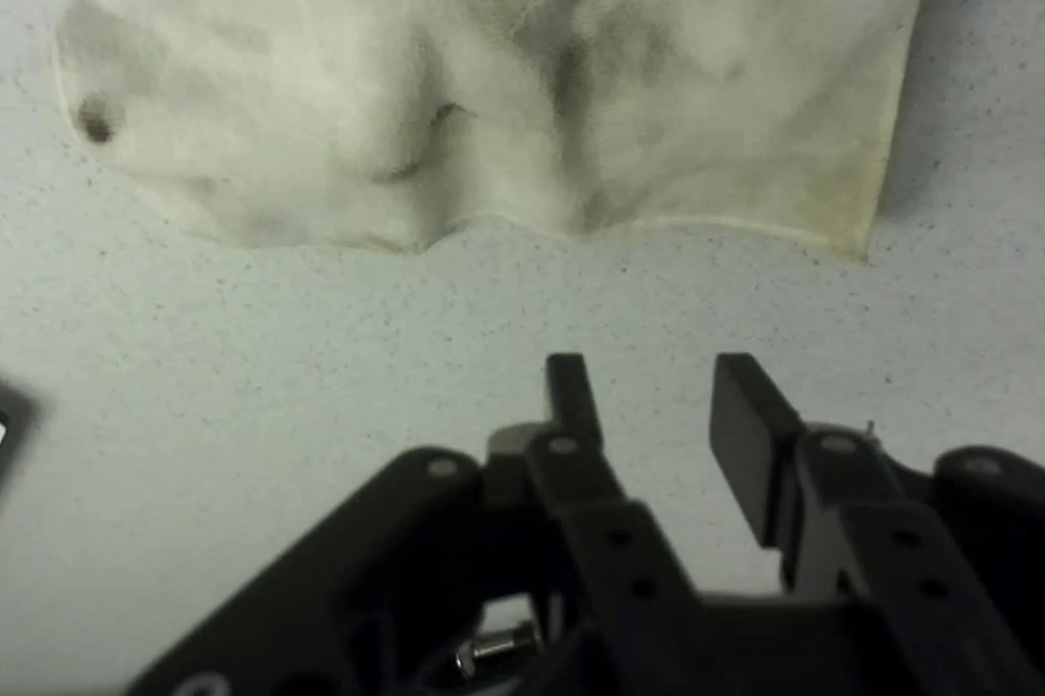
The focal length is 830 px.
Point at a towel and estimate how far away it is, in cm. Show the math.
Pixel: (369, 68)
Edge pixels: (57, 73), (902, 73)
Apparent size = 902 - 57 = 845 px
Real size ~ 30.6 cm
Distance = focal length * real size / apparent size = 830 * 30.6 / 845 = 30.1 cm
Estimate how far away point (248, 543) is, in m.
0.50
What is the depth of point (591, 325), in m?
0.37
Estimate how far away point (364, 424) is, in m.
0.43
